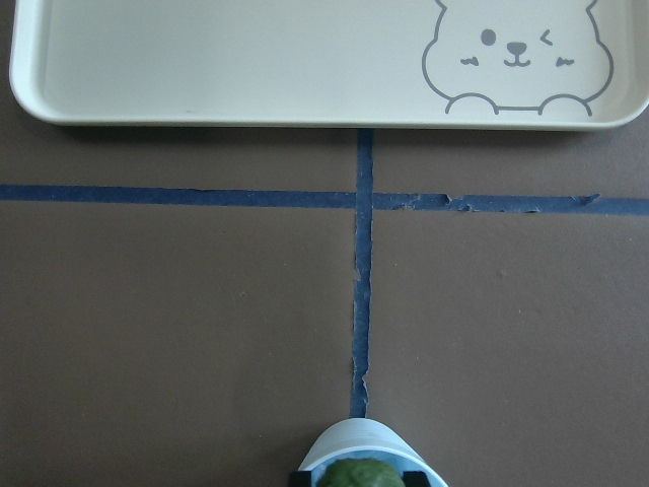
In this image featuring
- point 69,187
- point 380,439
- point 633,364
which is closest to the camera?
point 380,439

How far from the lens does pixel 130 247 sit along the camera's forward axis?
28.2 cm

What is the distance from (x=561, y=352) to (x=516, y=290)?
0.042 metres

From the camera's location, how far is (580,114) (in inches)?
10.96

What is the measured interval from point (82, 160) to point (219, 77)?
98 millimetres

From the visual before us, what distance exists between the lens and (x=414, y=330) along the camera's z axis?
0.889ft

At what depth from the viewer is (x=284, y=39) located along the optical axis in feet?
0.948

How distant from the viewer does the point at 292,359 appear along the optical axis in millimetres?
272

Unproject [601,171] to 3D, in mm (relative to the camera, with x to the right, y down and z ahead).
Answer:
(162, -44, 276)

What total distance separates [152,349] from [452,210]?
0.635 feet

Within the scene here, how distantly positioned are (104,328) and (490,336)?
0.735 feet

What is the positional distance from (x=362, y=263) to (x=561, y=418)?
141 millimetres

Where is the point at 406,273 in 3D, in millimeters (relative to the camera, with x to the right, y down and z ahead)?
(47, 16, 274)

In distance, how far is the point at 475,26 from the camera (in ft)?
0.938

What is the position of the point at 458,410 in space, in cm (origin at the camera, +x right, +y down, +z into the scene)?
(7.6, 9.3, 26.6)

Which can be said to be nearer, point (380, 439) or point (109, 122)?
point (380, 439)

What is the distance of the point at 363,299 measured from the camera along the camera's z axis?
0.274 meters

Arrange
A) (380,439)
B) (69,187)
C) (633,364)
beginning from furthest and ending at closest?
1. (69,187)
2. (633,364)
3. (380,439)

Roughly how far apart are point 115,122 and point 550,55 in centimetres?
26.2

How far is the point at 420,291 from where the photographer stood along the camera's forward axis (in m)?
0.273

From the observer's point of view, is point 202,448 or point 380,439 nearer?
point 380,439

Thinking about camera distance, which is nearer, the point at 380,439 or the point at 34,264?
the point at 380,439

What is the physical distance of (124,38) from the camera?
11.52 inches
